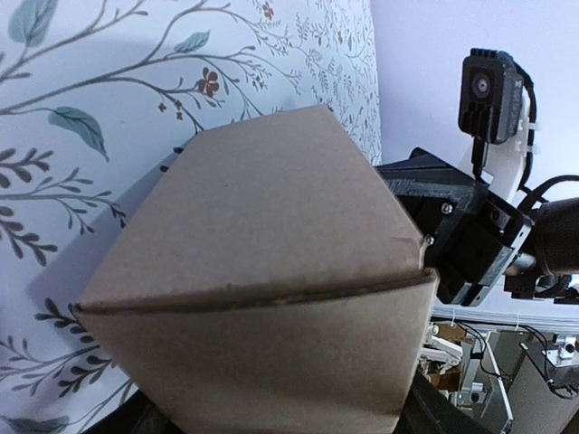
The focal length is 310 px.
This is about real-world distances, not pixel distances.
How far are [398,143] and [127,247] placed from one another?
62.7 cm

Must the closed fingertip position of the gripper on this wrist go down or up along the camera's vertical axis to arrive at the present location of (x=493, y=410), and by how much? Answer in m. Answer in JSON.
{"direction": "down", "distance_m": 0.449}

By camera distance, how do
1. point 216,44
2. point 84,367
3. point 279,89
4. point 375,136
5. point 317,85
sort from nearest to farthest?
point 84,367, point 216,44, point 279,89, point 317,85, point 375,136

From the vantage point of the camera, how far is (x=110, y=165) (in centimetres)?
9.7

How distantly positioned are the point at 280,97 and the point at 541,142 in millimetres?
600

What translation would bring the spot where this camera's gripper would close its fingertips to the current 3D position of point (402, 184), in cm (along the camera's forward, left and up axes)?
(5.2, -5.7, 6.6)

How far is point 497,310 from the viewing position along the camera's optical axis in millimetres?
639

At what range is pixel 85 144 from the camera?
0.086m

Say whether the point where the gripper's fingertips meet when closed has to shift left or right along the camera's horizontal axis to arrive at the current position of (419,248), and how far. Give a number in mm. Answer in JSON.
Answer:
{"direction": "right", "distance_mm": 21}

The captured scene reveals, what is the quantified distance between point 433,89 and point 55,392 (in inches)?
26.92

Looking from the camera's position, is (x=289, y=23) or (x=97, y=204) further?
(x=289, y=23)

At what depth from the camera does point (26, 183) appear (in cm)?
6.8

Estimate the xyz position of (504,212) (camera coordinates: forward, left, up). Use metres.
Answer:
(0.141, -0.119, 0.000)

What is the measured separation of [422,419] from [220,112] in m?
0.152

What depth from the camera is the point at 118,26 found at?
0.291ft

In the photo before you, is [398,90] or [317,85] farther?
[398,90]

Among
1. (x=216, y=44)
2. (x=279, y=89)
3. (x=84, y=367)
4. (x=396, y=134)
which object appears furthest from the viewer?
(x=396, y=134)

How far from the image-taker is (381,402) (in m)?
0.064

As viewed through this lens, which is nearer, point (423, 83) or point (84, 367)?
point (84, 367)

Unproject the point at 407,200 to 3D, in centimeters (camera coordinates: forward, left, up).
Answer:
(17.2, -7.1, 0.7)

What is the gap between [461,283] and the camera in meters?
0.152

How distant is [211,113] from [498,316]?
2.692 ft

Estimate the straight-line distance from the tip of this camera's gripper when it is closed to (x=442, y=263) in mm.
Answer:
115

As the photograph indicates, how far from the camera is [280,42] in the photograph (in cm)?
19.9

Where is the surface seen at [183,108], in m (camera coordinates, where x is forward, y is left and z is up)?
(0.126, 0.046, 0.046)

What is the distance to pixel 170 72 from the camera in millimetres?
116

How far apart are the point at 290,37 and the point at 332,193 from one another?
0.197m
